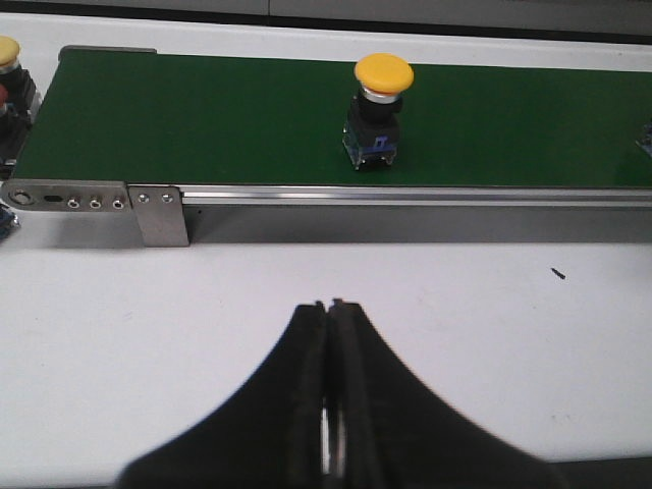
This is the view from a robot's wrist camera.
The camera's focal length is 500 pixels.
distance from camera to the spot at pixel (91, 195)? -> ~33.7 centimeters.
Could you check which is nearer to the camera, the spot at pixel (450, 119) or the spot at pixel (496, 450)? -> The spot at pixel (496, 450).
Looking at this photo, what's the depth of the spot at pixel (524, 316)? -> ~38.2 centimeters.
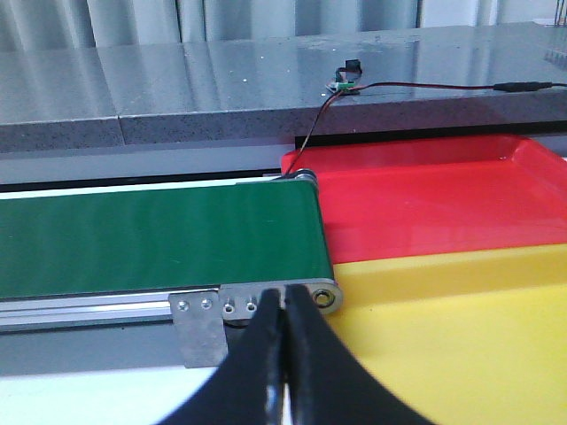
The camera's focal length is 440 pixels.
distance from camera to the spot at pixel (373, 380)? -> ~7.2 centimeters.
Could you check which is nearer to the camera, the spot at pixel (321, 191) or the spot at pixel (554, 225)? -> The spot at pixel (554, 225).
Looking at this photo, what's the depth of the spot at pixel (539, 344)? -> ~31.4 centimeters.
